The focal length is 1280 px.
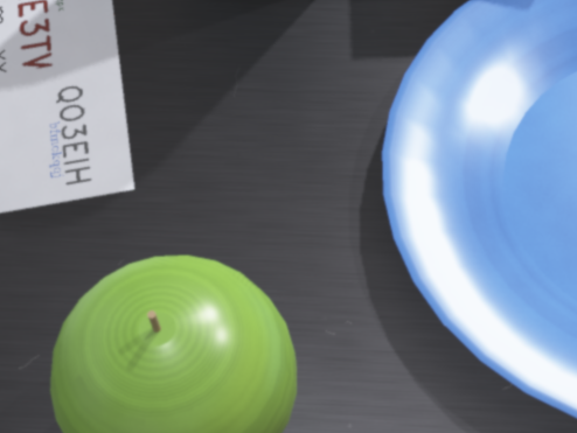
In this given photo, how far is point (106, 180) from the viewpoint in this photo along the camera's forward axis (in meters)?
0.507

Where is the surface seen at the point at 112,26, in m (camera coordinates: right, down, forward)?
(-0.075, -0.081, 0.546)

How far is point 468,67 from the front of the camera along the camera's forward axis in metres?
0.506

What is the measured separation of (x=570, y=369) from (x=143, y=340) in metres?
0.150

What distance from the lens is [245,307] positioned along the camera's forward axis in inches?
15.85

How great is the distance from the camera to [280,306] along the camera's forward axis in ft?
1.556

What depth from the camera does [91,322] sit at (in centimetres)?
39.9

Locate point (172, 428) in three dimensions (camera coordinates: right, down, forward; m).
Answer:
(-0.035, 0.064, 0.385)

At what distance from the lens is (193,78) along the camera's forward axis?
530 mm

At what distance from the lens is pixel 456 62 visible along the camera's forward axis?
0.506m

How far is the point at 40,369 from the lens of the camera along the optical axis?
468 mm

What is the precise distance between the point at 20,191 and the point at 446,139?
0.554ft

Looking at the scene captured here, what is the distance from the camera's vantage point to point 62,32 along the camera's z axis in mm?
547

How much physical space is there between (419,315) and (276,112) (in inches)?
4.22

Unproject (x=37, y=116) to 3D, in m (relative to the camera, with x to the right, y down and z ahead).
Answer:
(-0.102, -0.041, 0.525)
